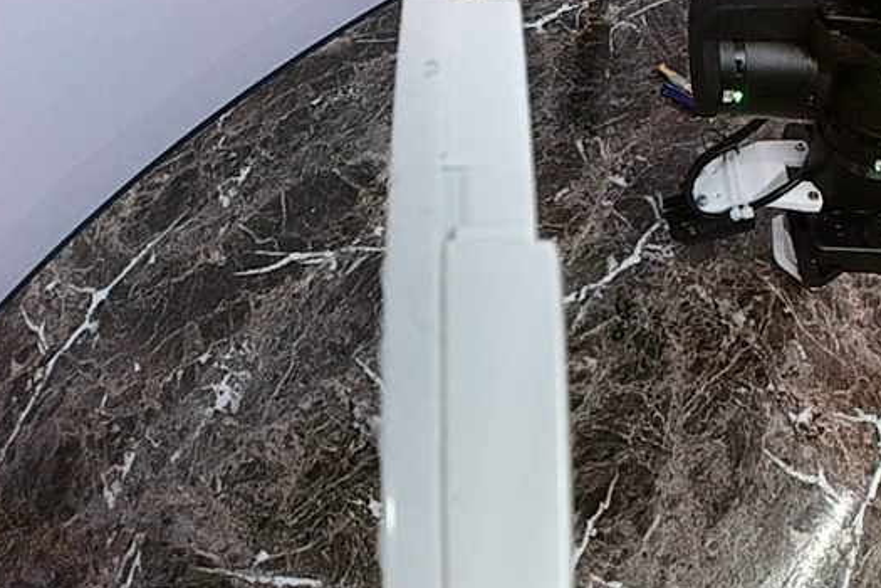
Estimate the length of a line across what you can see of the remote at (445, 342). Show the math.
Actual span ≈ 1.5 cm
Edge pixels: (381, 344), (564, 340)
Apparent span = sqrt((564 - 381)^2 + (344 - 340)^2) = 183 px
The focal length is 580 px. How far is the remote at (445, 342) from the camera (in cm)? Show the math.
Depth = focal length * actual span / apparent span = 580 * 1.5 / 183 = 4.8 cm
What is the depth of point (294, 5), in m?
0.50
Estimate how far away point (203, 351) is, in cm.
37.8
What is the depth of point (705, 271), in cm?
38.2
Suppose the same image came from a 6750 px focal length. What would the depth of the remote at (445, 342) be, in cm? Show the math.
Depth = focal length * actual span / apparent span = 6750 * 1.5 / 183 = 55.3 cm
